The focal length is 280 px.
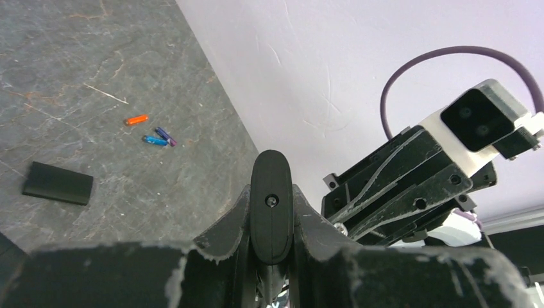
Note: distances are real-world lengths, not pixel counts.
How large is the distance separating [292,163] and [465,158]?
62.3 centimetres

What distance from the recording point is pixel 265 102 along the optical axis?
790mm

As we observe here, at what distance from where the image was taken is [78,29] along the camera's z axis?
422mm

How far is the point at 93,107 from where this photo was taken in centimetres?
39.5

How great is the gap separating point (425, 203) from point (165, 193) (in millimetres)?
384

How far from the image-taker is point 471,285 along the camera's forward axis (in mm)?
31

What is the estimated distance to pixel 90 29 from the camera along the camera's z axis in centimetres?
44.2

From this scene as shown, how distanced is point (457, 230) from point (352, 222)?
13.91 inches

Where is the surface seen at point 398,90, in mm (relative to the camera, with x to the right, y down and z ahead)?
(307, -163, 696)

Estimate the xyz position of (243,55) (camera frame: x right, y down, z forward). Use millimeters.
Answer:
(-91, -273, 760)

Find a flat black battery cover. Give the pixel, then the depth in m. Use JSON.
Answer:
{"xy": [58, 183], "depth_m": 0.314}

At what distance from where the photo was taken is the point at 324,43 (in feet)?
2.300

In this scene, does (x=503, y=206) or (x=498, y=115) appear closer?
(x=498, y=115)

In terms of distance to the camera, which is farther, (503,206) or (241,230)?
(503,206)

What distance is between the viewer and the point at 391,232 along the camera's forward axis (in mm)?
219

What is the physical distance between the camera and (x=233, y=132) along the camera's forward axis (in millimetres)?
725

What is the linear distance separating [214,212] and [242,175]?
0.158 metres

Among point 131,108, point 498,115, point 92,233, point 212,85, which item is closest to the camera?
point 498,115
